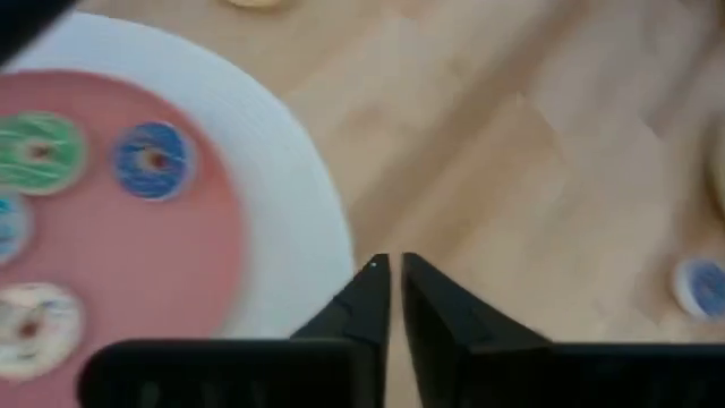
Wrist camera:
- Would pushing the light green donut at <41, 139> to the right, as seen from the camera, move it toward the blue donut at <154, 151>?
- yes
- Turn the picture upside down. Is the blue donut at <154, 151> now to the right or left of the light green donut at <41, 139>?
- left
